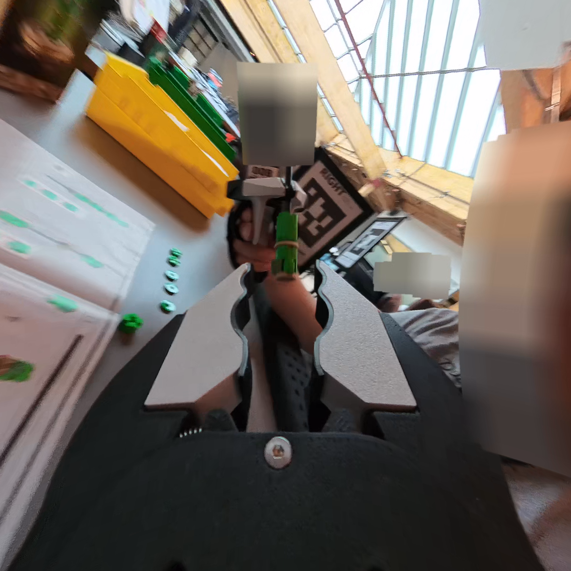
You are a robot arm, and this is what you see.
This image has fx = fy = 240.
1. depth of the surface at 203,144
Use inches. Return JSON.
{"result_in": 24.5}
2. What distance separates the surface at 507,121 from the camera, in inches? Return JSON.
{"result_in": 94.1}
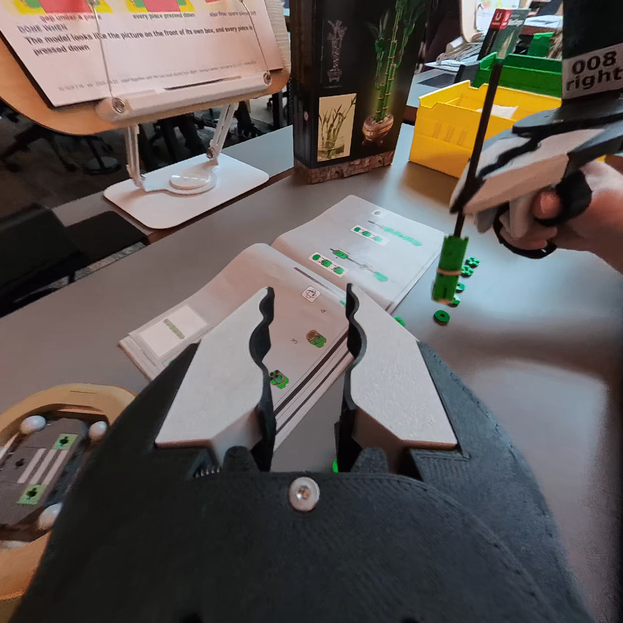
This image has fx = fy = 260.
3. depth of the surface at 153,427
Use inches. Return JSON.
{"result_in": 2.6}
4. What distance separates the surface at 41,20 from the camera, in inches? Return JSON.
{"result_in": 8.3}
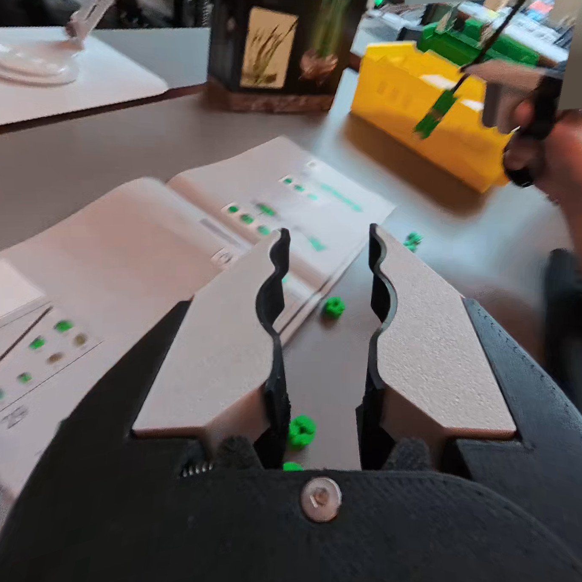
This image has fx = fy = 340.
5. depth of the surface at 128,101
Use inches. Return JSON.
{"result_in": 15.5}
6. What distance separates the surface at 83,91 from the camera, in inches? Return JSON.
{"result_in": 14.5}
